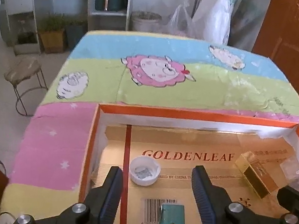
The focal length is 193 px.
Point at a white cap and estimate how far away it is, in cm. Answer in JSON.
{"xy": [145, 171], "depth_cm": 18.4}
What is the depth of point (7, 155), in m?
0.813
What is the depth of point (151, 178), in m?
0.182
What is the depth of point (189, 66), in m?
0.367
